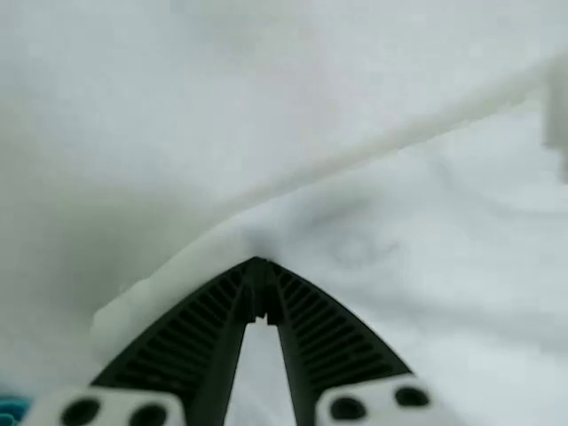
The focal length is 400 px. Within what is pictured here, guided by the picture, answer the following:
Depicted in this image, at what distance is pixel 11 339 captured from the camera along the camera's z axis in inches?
4.67

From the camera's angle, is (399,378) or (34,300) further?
(34,300)

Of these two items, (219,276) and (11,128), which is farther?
(219,276)

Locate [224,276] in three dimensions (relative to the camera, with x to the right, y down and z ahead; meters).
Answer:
(-0.017, 0.018, 0.114)

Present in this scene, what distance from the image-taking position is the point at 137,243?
10.8cm

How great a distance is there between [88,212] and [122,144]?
20mm

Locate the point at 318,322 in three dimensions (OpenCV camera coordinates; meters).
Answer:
(0.008, 0.027, 0.098)

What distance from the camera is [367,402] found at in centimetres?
7.4

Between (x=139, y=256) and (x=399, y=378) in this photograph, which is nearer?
(x=399, y=378)

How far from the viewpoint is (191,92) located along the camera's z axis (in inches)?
3.78

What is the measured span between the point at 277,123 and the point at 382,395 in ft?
0.222

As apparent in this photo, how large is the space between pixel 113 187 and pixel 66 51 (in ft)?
0.105

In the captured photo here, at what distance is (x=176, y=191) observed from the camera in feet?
0.347

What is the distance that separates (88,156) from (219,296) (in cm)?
4.8

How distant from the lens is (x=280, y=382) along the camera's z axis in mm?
133

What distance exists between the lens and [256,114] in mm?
102

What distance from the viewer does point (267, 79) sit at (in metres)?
0.098
